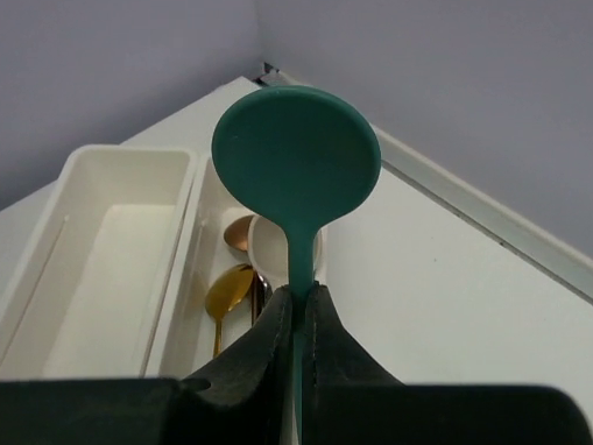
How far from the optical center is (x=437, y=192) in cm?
42.0

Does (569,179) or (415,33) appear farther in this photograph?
(415,33)

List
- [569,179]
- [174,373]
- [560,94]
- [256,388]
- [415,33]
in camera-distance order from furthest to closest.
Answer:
[415,33], [569,179], [560,94], [174,373], [256,388]

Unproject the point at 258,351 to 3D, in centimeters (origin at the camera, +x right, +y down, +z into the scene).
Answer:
(-0.8, 2.6, 9.2)

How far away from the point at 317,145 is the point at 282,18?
42.7 cm

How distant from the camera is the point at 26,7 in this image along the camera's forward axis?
364 mm

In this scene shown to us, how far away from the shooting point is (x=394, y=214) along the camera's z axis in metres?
0.388

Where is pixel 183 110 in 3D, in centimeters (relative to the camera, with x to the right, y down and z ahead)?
(-11.6, -11.5, 48.3)

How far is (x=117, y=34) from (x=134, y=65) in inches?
1.34

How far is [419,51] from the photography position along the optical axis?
38.7 cm

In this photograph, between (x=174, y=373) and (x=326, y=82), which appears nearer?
(x=174, y=373)

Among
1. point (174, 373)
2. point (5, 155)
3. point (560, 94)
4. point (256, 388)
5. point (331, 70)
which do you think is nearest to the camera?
point (256, 388)

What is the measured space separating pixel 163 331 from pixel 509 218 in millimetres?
301

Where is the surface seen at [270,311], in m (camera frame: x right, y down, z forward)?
(-0.006, 0.023, 0.119)

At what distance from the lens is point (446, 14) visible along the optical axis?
0.347m

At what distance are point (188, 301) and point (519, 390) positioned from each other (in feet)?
0.969

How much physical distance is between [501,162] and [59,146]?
1.312ft

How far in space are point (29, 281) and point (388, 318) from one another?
240 millimetres

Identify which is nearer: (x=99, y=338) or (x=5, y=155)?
(x=99, y=338)

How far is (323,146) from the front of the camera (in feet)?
0.387

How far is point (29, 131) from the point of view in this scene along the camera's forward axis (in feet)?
1.364

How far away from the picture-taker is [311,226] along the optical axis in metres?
0.130

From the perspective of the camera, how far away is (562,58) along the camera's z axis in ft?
0.984
